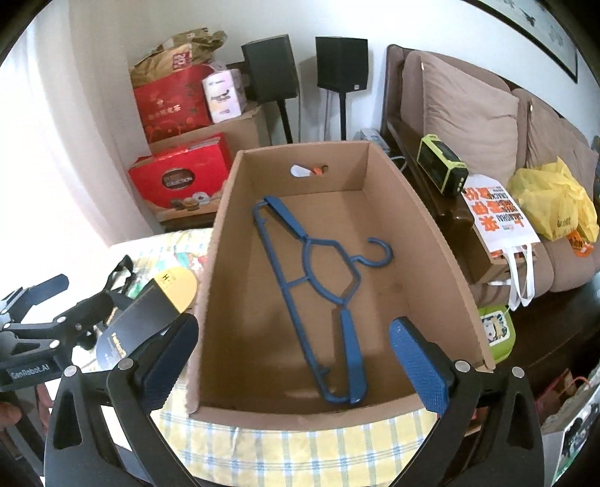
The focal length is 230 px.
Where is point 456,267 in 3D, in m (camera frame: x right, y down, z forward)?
(0.154, 0.018, 0.180)

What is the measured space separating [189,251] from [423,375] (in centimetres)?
39.3

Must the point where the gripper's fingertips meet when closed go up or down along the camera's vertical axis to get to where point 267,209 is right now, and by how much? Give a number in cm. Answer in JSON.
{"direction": "up", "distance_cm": 10.6}

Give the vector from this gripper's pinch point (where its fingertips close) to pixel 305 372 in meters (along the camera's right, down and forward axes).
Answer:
(0.012, 0.104, 0.106)

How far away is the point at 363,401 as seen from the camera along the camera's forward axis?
20.3 cm

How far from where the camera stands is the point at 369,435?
179mm

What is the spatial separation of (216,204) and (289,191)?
364 millimetres

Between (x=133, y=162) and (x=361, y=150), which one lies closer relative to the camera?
(x=361, y=150)

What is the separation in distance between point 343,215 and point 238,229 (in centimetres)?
18.8

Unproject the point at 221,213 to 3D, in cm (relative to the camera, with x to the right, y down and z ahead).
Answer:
(-8.5, -4.1, 25.9)

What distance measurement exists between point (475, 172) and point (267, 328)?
2.771 feet

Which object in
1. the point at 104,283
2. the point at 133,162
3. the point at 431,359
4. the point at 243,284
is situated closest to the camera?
the point at 431,359

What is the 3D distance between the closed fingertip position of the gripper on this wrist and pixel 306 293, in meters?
0.18

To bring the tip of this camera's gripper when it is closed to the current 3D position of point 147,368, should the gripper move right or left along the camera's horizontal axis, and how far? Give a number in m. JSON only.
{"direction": "left", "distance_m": 0.051}

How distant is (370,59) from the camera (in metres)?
0.70

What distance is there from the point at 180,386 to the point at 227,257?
0.18 metres

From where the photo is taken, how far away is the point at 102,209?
1.435ft

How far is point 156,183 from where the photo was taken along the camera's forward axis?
2.008 ft

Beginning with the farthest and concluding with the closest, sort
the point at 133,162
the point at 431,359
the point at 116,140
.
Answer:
the point at 133,162
the point at 116,140
the point at 431,359

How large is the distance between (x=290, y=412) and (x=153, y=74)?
853mm

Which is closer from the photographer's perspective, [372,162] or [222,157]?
[372,162]

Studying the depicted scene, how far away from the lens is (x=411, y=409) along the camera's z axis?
0.11m

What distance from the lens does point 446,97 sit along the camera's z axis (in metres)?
0.54

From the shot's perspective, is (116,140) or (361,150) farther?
(116,140)

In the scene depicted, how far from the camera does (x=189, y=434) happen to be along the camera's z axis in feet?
0.61

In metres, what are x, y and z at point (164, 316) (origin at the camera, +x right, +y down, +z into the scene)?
(-0.181, 0.094, 0.275)

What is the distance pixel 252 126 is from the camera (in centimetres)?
60.6
